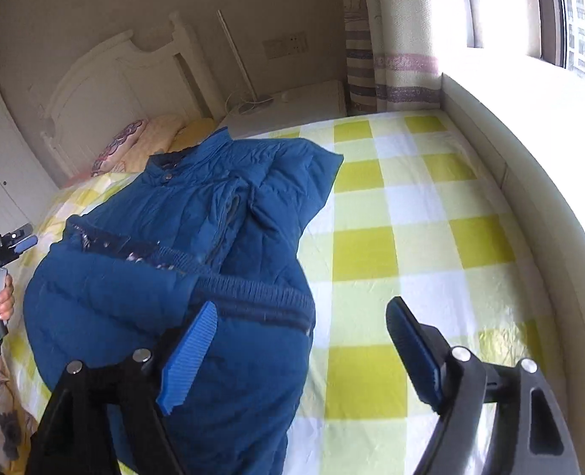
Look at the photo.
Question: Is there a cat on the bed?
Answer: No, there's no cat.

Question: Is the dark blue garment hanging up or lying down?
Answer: The dark blue garment is lying down on the bed.

Question: Measure the straight-line distance from the spot at <399, 234> to the yellow-and-white checked bedsheet @ <409, 227>. Give it in centimeters. Digits only.
Answer: 1.4

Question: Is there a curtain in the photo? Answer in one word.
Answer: Yes

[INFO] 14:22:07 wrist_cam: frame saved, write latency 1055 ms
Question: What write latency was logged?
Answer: The logged write latency was 1055 ms.

